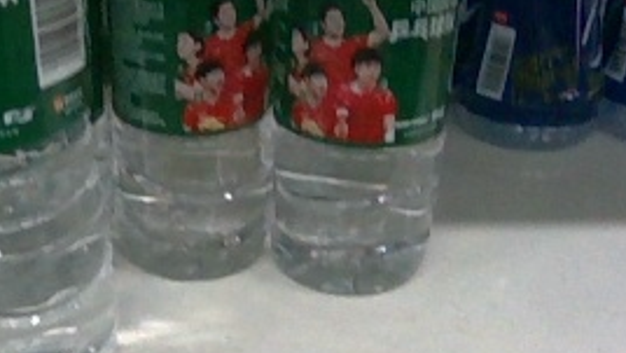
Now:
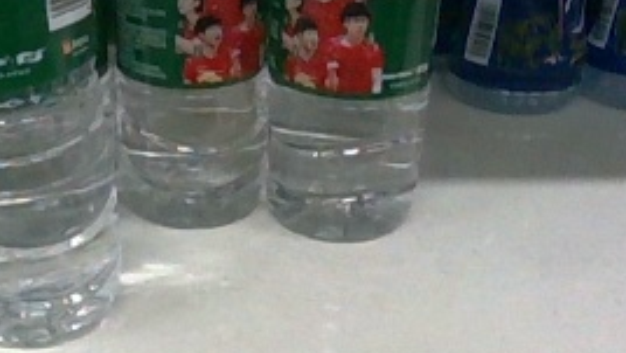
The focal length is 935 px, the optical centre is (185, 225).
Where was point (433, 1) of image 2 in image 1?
[449, 44]
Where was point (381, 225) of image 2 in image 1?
[393, 276]
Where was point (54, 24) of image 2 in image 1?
[45, 80]
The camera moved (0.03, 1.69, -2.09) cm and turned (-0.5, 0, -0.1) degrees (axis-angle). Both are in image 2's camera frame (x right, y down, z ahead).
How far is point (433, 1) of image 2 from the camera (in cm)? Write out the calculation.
In image 1: (449, 44)
Lens distortion: small
Without the rotation = (449, 44) rotated by (0.5, 0, 0.1) degrees = (450, 36)
Disparity in y = 36 − 1 = 35 px
Pixels from centre = 36 − 225 = -189 px
Depth = (focal length × move down − pixels from centre × move ahead) ÷ disparity = (935 × 1.69 − (-189) × (-2.09)) ÷ 35 = (1580.15 − 395.01) ÷ 35 = 1185.14 ÷ 35 = 33.9 cm
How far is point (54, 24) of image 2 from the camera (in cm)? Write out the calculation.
In image 1: (45, 80)
Lens distortion: small
Without the rotation = (45, 80) rotated by (0.5, 0, 0.1) degrees = (45, 71)
Disparity in y = 71 − 24 = 47 px
Pixels from centre = 71 − 225 = -154 px
Depth = (focal length × move down − pixels from centre × move ahead) ÷ disparity = (935 × 1.69 − (-154) × (-2.09)) ÷ 47 = (1580.15 − 321.86) ÷ 47 = 1258.29 ÷ 47 = 26.8 cm
